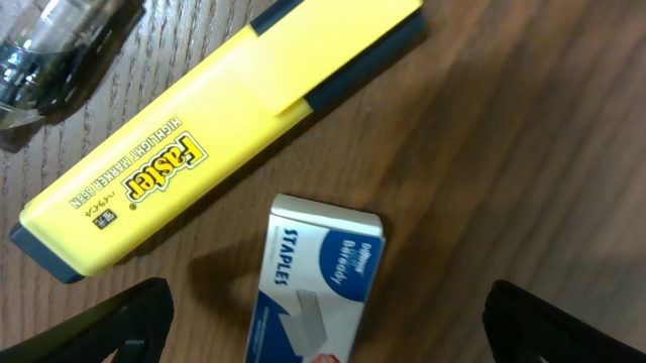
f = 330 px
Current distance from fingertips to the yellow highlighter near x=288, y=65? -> approximately 0.064 m
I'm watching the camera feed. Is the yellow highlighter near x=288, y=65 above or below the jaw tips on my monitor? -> above
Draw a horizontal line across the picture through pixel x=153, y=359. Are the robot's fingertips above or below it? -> above
